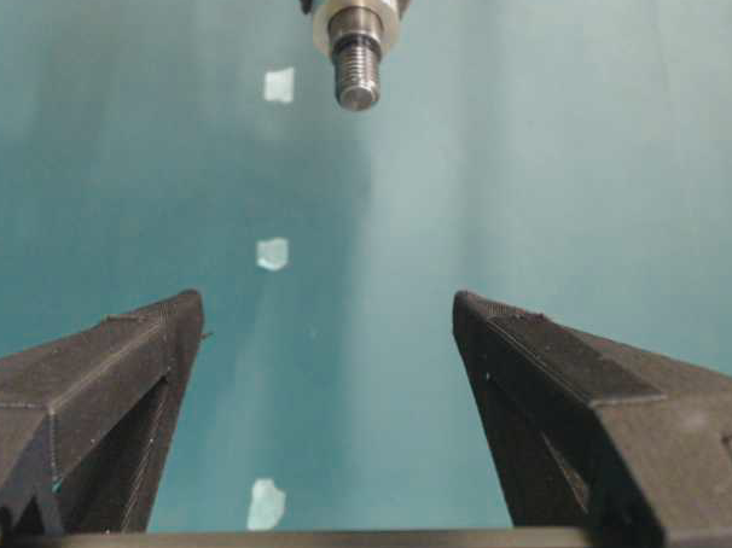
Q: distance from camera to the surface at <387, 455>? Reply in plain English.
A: The surface at <387, 455> lies at roughly 27.4 centimetres from the camera.
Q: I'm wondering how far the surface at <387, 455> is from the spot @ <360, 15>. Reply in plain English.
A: The spot @ <360, 15> and the surface at <387, 455> sit about 15.3 centimetres from each other.
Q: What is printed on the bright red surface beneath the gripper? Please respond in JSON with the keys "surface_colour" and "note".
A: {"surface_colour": "teal", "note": "The surface is teal rather than bright red, and no print is visible on it."}
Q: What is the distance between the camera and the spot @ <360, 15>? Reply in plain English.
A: The estimated depth of the spot @ <360, 15> from the camera is 19.3 centimetres.
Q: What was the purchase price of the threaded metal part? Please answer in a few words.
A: The photo cannot show that.
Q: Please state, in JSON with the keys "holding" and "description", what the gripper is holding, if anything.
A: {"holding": null, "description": "The gripper's fingers are open, with nothing held between them."}
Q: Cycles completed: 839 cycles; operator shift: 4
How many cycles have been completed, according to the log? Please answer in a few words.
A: 839 cycles
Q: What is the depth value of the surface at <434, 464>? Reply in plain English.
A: Looking through the camera, the surface at <434, 464> is about 27.6 centimetres away.
